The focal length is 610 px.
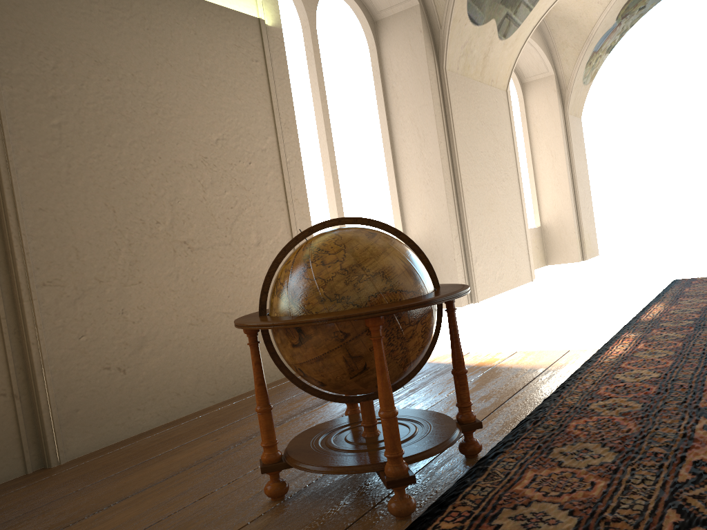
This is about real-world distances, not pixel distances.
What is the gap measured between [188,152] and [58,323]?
6.77 ft

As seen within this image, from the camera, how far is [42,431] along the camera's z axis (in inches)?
177

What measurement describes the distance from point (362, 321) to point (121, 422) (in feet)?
9.91

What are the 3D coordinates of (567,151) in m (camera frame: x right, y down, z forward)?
(6.00, -3.53, 17.18)

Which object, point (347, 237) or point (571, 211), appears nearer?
point (347, 237)

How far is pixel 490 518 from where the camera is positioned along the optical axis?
8.65 ft

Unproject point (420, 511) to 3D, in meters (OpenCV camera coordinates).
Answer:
(0.31, 1.10, 2.87)

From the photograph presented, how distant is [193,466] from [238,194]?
10.2 feet

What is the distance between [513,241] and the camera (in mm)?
12755

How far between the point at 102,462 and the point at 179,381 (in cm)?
117

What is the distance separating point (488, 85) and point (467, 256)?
154 inches

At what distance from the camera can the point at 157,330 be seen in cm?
537

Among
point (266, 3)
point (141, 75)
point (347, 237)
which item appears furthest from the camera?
point (266, 3)

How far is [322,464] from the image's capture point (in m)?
3.01

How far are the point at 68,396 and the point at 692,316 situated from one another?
241 inches

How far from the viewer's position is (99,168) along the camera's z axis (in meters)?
5.06

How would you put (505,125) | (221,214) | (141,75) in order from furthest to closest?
(505,125), (221,214), (141,75)

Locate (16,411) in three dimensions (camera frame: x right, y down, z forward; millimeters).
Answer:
(-2425, 969, 4410)

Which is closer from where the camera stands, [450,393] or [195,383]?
[450,393]

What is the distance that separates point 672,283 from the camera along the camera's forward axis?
9.48 m

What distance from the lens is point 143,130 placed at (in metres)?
5.45

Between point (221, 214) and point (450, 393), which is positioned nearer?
point (450, 393)

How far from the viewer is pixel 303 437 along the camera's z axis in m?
3.51
